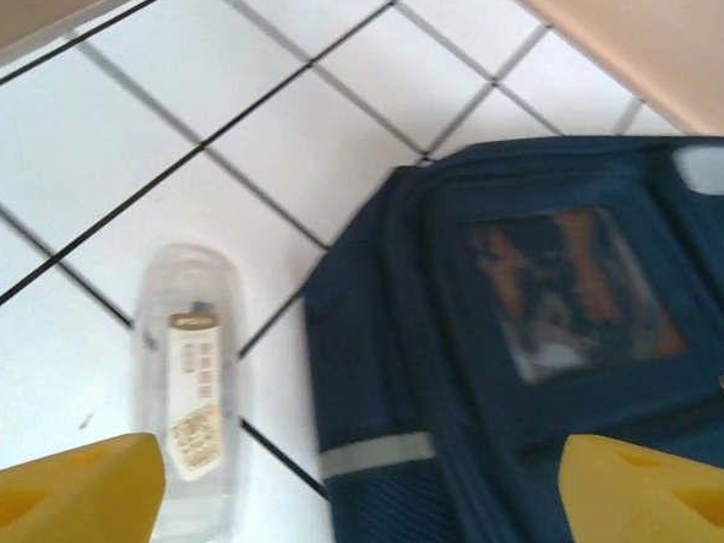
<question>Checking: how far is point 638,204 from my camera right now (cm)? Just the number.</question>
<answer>24.6</answer>
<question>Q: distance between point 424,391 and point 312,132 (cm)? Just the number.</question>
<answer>18.3</answer>
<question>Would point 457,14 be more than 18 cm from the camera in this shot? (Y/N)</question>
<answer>Y</answer>
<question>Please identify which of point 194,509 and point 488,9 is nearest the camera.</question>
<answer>point 194,509</answer>
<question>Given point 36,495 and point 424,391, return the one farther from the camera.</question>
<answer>point 424,391</answer>
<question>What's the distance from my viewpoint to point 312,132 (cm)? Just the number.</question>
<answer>30.6</answer>
